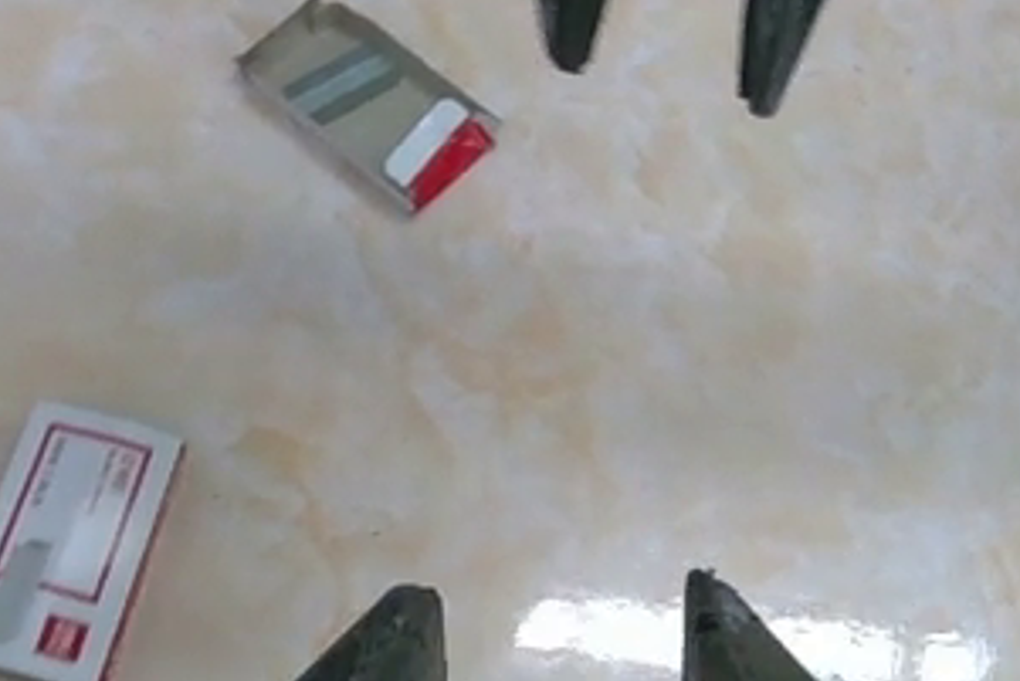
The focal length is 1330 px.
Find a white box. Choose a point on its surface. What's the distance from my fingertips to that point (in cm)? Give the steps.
Where the fingertips would meet: pixel (557, 616), depth ≈ 14.9 cm
White box: pixel (69, 537), depth ≈ 32.3 cm
Ahead = object depth − fingertip depth = 32.3 − 14.9 = 17.4 cm
Right of the fingertips ≈ -11.8 cm
Down from the fingertips ≈ 0.3 cm
Distance = √(ahead² + right² + down²) = √(17.4² + (-11.8)² + 0.3²) = 21.0 cm
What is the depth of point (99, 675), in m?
0.314
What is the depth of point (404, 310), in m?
0.380
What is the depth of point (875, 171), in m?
0.430
